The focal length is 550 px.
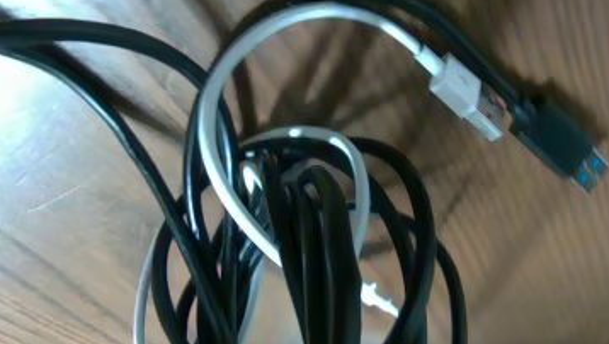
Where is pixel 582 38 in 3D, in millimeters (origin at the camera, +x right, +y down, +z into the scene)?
(81, -39, 160)

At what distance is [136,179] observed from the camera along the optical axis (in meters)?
0.175

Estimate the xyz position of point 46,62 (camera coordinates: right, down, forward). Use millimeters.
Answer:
(-64, -27, 143)

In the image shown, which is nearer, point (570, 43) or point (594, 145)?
point (570, 43)

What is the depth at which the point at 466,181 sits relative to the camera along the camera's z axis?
0.194 metres

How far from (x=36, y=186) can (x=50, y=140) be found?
0.063ft

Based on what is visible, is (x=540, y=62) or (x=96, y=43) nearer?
(x=96, y=43)

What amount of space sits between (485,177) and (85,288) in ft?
0.499

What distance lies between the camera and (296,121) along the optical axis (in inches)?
6.60

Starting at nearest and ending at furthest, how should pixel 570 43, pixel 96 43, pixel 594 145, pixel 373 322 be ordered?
1. pixel 96 43
2. pixel 570 43
3. pixel 594 145
4. pixel 373 322

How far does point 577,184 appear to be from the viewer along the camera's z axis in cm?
19.9

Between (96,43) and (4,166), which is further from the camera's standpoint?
(4,166)

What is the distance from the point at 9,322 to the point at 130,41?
138 mm

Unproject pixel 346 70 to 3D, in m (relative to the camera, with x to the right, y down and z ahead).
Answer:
(0.012, -0.028, 0.158)

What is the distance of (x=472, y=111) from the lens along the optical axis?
15.9 centimetres

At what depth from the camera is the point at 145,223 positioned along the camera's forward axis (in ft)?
0.617

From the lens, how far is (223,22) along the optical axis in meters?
0.144

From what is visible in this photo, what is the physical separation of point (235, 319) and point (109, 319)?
7.9cm

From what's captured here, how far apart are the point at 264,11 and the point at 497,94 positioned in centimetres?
7.4

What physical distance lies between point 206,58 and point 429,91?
0.214 feet

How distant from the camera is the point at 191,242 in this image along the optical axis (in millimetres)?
165

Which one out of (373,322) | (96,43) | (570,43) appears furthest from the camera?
(373,322)

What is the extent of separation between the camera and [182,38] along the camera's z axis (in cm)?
14.6
